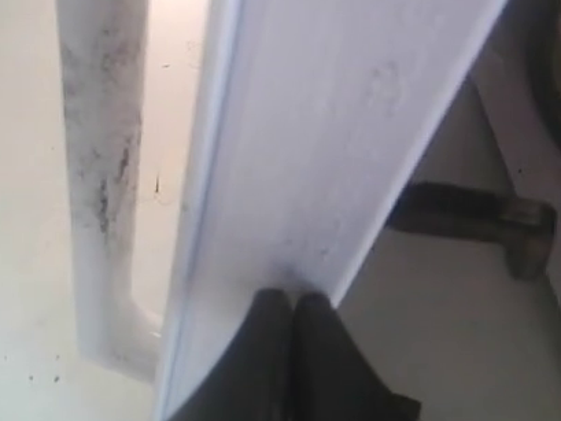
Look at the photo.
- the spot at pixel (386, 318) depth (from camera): 0.329 m.
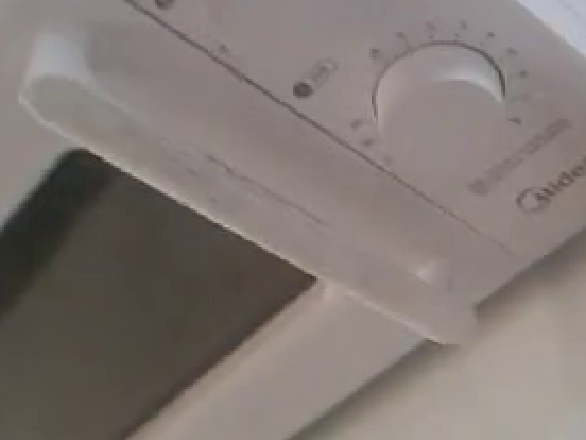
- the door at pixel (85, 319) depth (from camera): 0.485 m.
